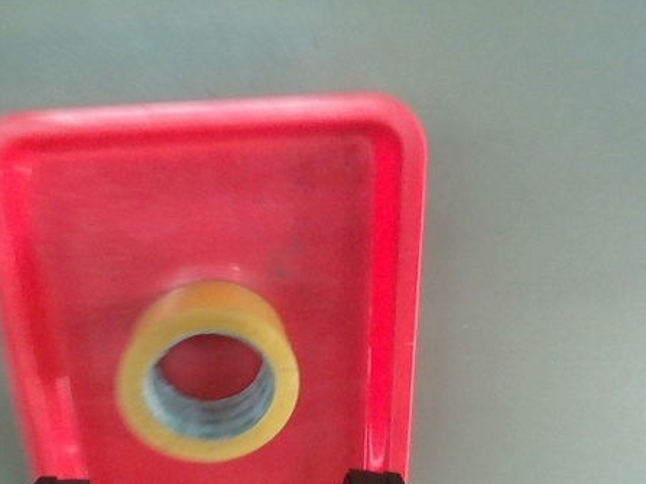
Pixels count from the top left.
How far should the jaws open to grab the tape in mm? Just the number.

112

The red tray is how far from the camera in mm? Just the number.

359

